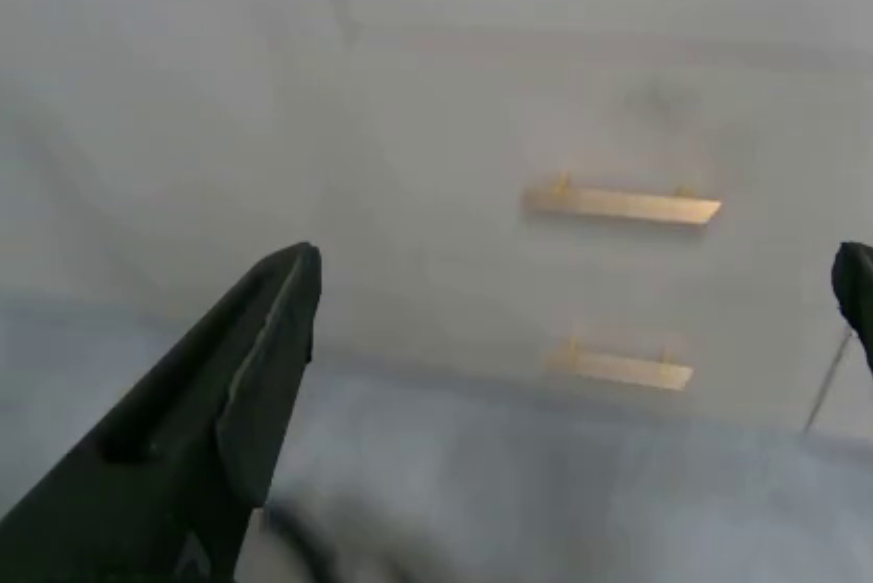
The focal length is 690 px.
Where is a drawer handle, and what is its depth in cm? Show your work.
Location: (560, 197)
Edge pixels: (527, 190), (714, 211)
Size in the image = √((714 − 527)² + (211 − 190)²) = 188 px
True size ≈ 14.5 cm
Depth = focal length × true size ÷ size in the image = 690 × 14.5 ÷ 188 = 53.2 cm
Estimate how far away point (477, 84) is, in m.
0.486
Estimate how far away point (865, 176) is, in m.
0.459
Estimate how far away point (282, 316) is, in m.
0.111
